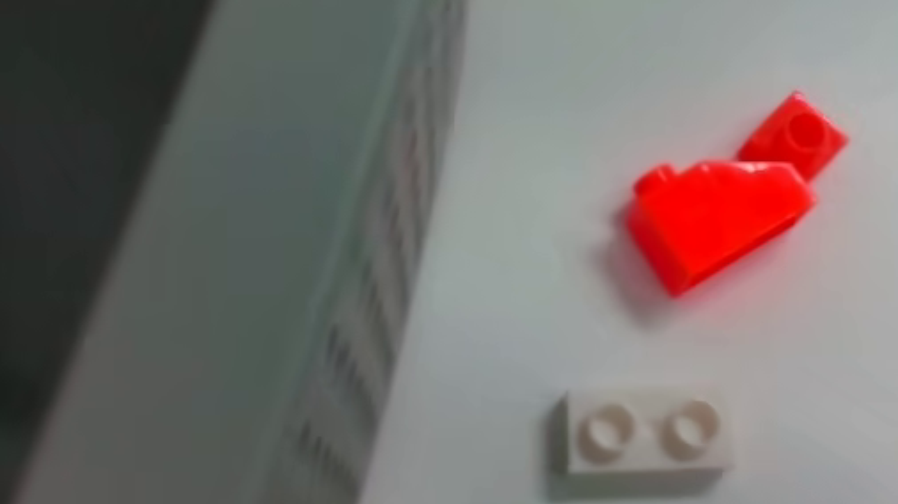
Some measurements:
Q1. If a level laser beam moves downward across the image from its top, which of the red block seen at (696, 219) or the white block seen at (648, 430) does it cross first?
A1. the red block

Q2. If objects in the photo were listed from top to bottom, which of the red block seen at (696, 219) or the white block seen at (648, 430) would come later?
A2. the white block

